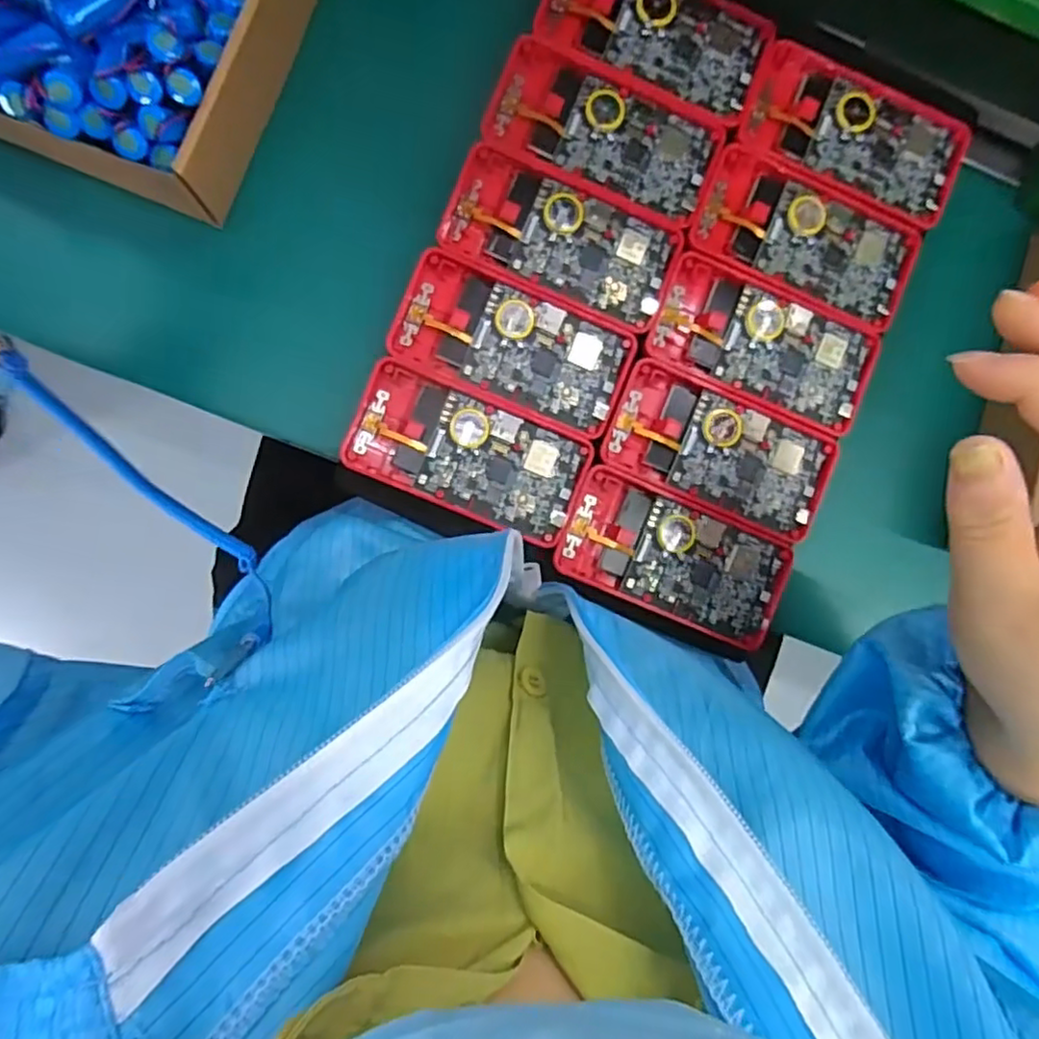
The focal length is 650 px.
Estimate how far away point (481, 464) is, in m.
0.34
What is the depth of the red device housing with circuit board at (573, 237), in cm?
34.5
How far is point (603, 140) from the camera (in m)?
0.34
